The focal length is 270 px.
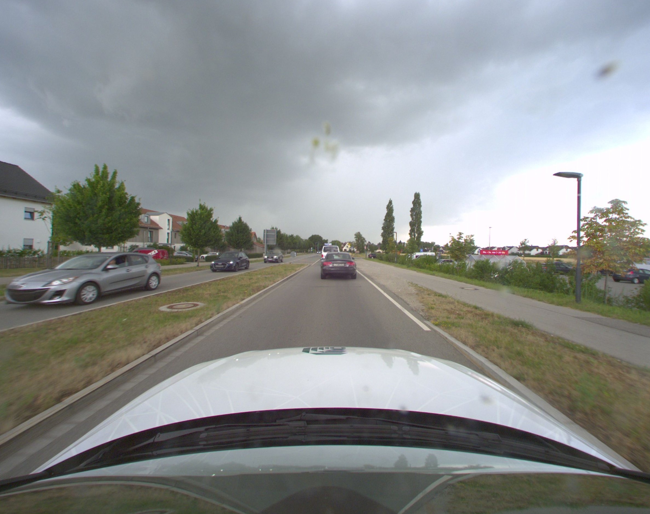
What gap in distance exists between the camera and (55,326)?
4.89 meters

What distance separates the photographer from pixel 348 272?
41.5 feet

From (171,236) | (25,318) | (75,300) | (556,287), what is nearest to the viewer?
(25,318)

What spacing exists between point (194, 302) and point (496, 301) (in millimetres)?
9269

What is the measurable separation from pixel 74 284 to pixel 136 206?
39.4ft

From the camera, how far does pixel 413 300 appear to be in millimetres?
8220

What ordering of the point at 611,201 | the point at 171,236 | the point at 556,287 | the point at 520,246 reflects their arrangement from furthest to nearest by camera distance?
the point at 520,246, the point at 171,236, the point at 556,287, the point at 611,201

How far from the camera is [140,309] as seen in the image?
21.7ft

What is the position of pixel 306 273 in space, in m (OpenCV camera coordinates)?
(-1.26, 1.03, 17.57)

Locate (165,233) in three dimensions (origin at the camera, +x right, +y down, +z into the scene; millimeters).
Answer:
(-33950, -4838, 55551)

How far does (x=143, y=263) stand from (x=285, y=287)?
547cm

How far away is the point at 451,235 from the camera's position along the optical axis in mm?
27740

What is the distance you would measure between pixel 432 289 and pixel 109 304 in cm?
1082

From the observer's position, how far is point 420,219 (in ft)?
225

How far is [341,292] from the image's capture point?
9483mm

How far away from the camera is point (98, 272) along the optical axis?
25.6ft

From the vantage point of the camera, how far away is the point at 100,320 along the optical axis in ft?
17.9

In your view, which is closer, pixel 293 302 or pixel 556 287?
pixel 293 302

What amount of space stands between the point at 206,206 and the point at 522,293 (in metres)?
28.3

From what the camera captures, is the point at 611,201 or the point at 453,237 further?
the point at 453,237

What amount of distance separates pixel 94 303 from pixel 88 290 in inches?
16.2

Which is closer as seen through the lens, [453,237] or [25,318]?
[25,318]

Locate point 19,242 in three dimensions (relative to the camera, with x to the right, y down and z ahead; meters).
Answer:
(-28.08, -1.32, 23.85)
